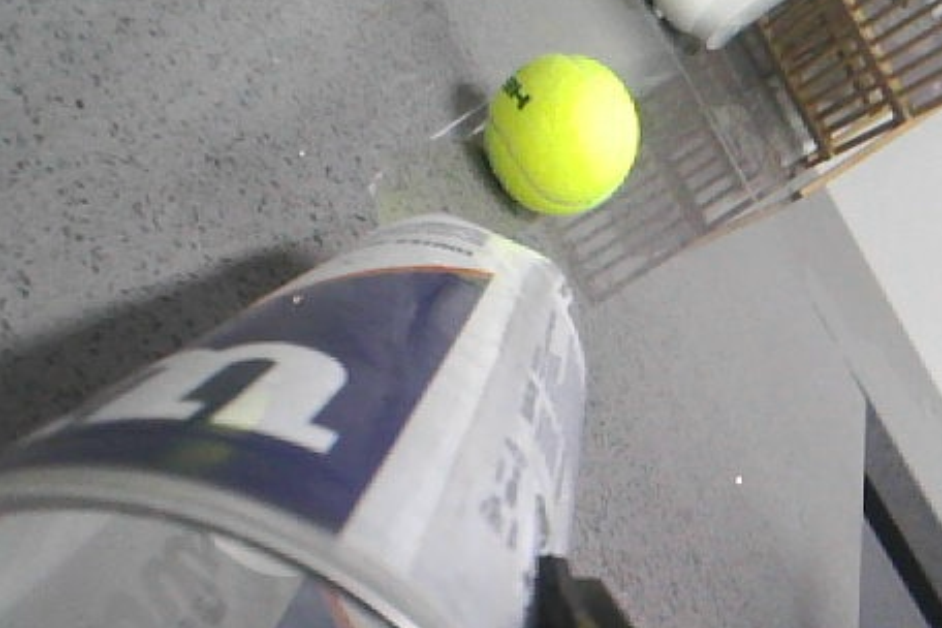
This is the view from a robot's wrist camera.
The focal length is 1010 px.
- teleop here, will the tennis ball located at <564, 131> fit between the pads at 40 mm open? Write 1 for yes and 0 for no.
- 0
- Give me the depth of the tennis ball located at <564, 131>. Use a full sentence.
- The estimated depth of the tennis ball located at <564, 131> from the camera is 407 mm.
